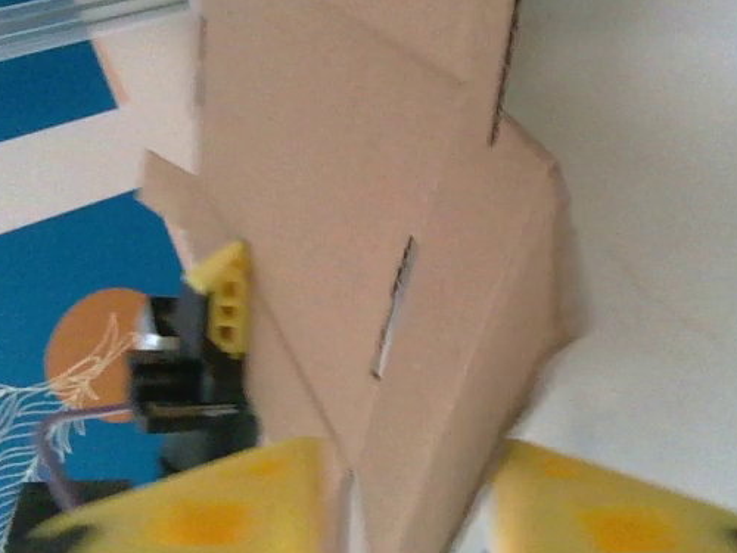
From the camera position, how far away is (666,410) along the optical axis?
160 mm

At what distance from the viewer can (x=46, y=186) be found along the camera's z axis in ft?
2.389

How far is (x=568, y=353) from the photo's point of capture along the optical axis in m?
0.199

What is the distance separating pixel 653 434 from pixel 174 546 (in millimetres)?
151

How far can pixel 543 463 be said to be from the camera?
0.261ft

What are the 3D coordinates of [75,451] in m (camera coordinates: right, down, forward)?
(-0.342, 0.205, 0.701)

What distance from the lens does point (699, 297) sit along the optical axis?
0.132m

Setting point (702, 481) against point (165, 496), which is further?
point (702, 481)

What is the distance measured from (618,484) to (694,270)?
78 mm

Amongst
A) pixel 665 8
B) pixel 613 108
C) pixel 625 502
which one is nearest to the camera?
pixel 625 502

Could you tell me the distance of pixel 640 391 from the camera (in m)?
0.168

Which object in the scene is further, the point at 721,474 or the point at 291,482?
the point at 721,474

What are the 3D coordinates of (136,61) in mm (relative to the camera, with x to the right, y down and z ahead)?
(-306, -284, 769)

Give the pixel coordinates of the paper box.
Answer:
[360,127]

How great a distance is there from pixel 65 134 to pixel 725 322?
31.10 inches

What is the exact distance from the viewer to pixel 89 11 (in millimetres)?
743

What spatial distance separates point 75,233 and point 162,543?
0.748 m

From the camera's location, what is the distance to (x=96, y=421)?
0.708 meters
